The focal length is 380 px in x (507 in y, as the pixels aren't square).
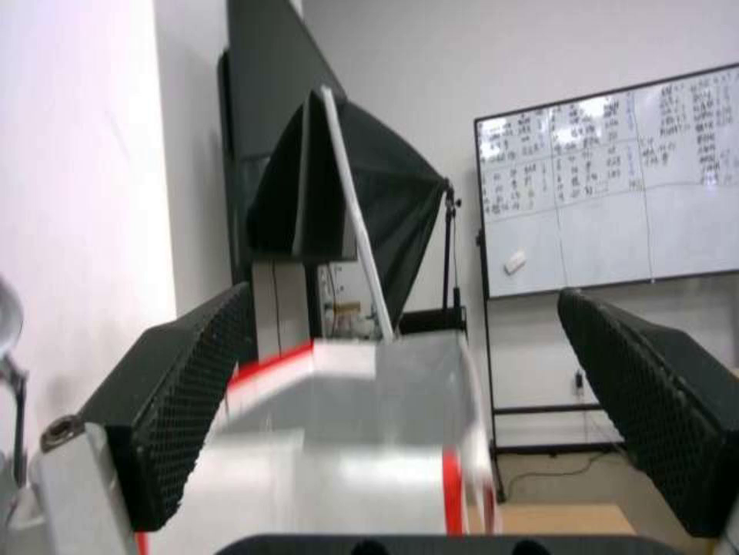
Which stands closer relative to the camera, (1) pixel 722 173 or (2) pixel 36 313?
(2) pixel 36 313

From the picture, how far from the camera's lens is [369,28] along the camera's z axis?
2.900 metres

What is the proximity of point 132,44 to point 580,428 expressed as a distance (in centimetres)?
295.3

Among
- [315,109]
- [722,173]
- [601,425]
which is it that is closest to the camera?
[315,109]

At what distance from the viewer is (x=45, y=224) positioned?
2.956 ft

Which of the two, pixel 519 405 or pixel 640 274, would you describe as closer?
pixel 640 274

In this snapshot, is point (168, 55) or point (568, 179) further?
point (568, 179)

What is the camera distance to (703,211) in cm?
213.5

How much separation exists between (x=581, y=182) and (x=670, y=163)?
0.478 m

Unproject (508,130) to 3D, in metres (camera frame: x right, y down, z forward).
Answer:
(0.878, -0.701, 2.354)

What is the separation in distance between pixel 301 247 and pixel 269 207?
151 millimetres

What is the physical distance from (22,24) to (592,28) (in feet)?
9.881

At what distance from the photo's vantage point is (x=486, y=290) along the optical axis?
7.944ft

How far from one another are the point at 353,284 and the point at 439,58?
1.419 meters

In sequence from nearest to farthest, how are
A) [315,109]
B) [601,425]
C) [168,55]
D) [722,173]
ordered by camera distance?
[168,55] < [315,109] < [722,173] < [601,425]

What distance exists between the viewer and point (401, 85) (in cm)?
285.2

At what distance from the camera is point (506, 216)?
7.785 feet

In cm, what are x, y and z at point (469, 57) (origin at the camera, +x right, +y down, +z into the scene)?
(73.9, -121.9, 273.6)

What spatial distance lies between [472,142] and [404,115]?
0.532 m

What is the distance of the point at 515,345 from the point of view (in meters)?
2.691

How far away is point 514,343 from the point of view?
2693 mm

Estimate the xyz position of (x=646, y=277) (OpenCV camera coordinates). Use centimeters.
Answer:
(165.0, -0.5, 220.9)

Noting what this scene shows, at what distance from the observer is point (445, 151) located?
2787mm
